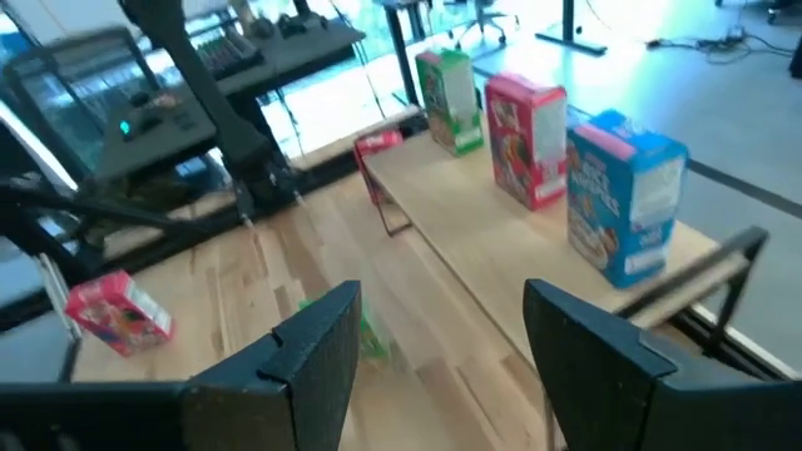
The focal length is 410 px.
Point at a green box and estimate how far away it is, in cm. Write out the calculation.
Location: (444, 64)
Edge pixels: (441, 49), (461, 154)
Span in the image = √((461 − 441)² + (154 − 49)²) = 107 px
Physical span ≈ 12.9 cm
Depth = focal length × physical span ÷ span in the image = 410 × 12.9 ÷ 107 = 49.4 cm
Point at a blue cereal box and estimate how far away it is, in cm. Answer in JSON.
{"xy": [628, 160], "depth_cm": 25.4}
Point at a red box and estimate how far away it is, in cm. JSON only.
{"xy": [528, 107], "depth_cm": 34.7}
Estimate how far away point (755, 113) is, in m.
2.04
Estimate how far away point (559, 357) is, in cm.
8.4
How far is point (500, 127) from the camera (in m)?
0.40
